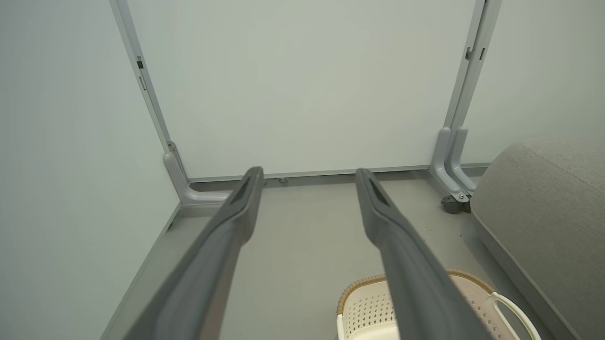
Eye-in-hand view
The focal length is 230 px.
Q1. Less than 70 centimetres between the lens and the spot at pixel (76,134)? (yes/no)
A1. Yes.

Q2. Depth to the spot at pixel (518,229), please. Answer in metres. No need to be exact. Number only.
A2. 0.47

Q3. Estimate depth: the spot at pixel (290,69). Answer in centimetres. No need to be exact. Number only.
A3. 68

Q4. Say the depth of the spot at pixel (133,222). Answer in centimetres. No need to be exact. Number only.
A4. 52

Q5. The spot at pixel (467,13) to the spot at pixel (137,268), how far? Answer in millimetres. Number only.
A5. 1097

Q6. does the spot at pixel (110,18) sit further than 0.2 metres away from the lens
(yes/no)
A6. Yes.

